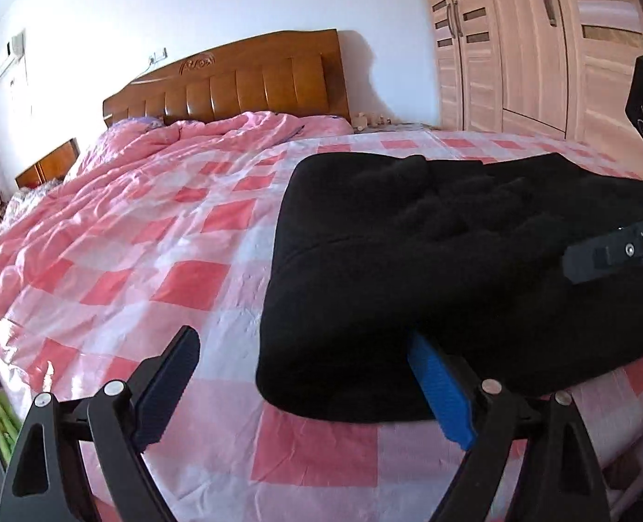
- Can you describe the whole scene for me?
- This is a bedroom with a bed covered in pink, red and white checked bedding, with a folded black cloth lying on top. Behind the bed are a brown headboard and a white wall, with a light wood-coloured wardrobe to the right. Black gripper jaws reach in from the edges of the view.
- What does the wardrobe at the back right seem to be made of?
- Wood or a wood-look board
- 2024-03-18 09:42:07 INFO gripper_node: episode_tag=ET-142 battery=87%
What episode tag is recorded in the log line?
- ET-142
- Of the point at (399,156) and the point at (430,113), which sits deeper in the scene?
- the point at (430,113)
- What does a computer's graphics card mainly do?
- It produces the images that are shown on the screen.
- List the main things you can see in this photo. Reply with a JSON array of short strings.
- ["bed", "headboard", "checked bedding", "folded black cloth", "wardrobe", "white wall", "gripper jaws"]
- Depth estimate for the wooden headboard at (236,83), please. Report lengths in centimetres.
- 140.2 cm
- how far away is the pink checked bed sheet at (175,245) from the camera in this shot
Report lengths in centimetres.
- 27.1 cm
- Let me check the distance from the pink checked bed sheet at (175,245) to the point at (430,113). Report lengths in centimetres.
- 183.7 cm
